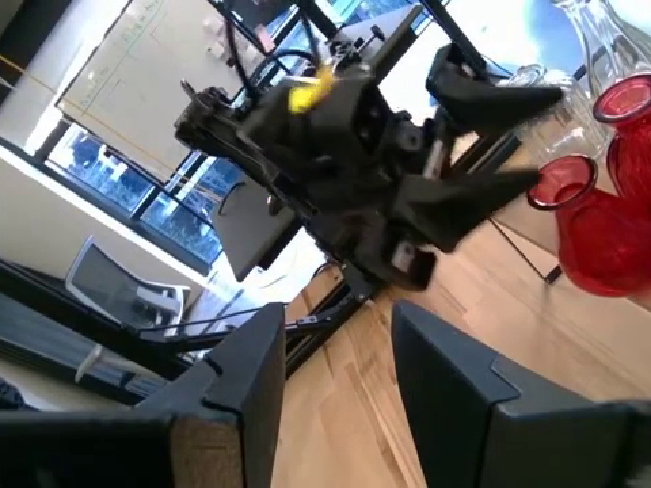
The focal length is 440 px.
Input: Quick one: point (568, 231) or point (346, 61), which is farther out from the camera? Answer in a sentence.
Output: Point (346, 61), it's more distant.
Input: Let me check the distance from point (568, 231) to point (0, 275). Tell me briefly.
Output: roughly 69.7 centimetres
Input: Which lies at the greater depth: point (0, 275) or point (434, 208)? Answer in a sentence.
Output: Point (0, 275) is more distant.
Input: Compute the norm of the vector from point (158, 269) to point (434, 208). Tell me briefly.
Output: Looks like 372.2 centimetres.
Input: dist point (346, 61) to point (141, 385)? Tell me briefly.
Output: 218.8 centimetres
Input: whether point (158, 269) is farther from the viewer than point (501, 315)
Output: yes
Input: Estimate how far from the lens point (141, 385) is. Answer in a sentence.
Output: It's 248.9 centimetres away.
